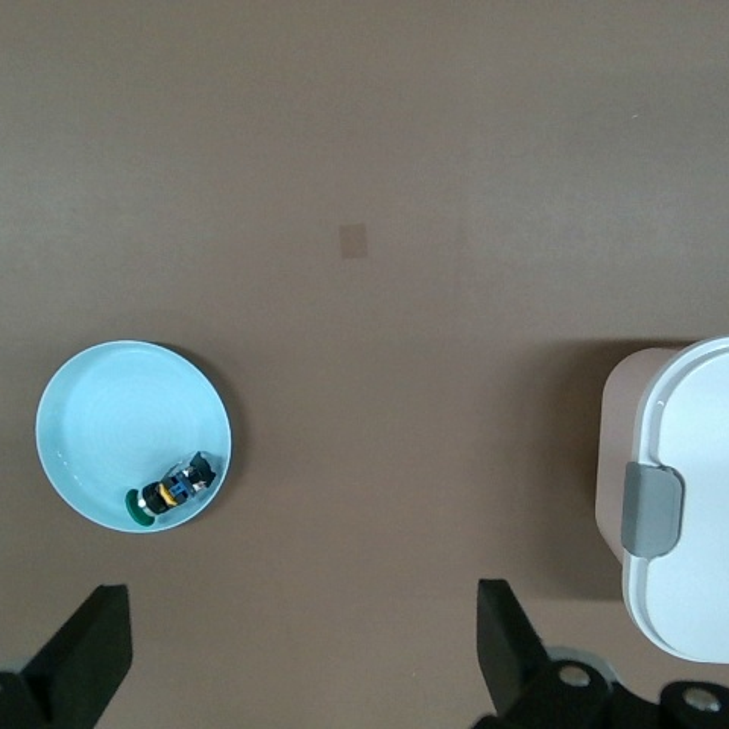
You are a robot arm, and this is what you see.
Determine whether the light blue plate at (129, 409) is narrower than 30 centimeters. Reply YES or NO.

YES

